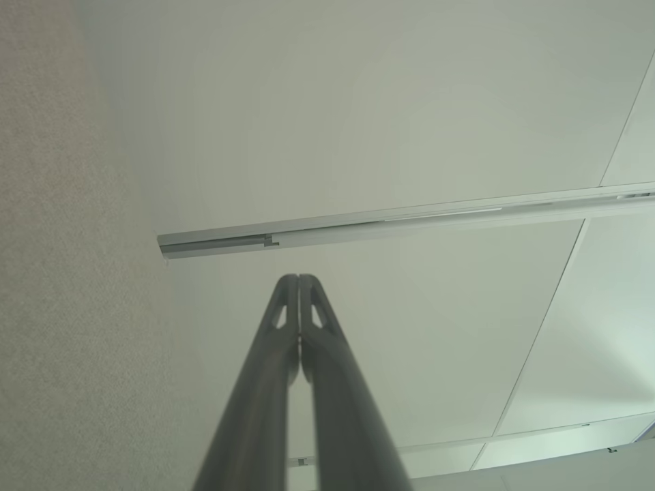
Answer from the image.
(1) Checking: how far is the surface at column 67, row 228 from my camera right now in cm? Digits only.
Solution: 22.1
(2) The surface at column 65, row 256 or the surface at column 555, row 49: which one is farther away from the camera?
Solution: surface at column 555, row 49
(3) Could you tell me how far apart the surface at column 548, row 149 and the surface at column 65, row 256 really are in cm? Digits only.
Solution: 88.1
(4) Which one is farther, camera-wise: the surface at column 391, row 403 or the surface at column 548, row 149?
Solution: surface at column 391, row 403
(5) How far back from the lens is the surface at column 199, row 249 in cm? Digits only.
Solution: 76.0
